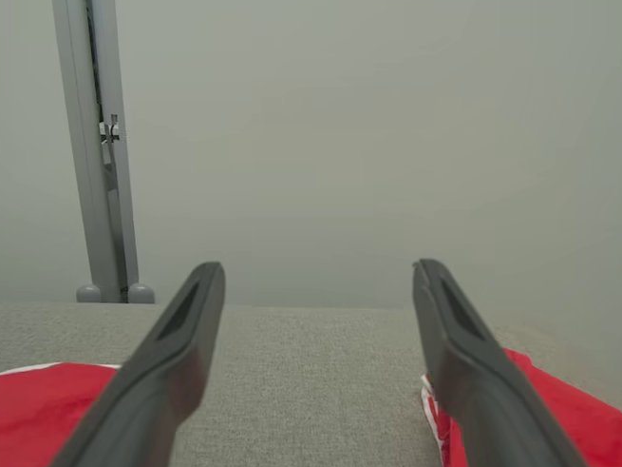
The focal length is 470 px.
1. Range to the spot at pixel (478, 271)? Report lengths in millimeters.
Approx. 746mm.
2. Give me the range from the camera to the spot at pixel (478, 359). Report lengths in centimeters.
Approx. 7.7cm.
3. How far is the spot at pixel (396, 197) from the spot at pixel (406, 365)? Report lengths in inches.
Approx. 14.3in.
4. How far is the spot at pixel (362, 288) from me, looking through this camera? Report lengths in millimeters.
Approx. 757mm.
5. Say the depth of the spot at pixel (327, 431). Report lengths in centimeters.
Approx. 29.9cm.
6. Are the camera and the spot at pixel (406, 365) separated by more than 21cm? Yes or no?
Yes.
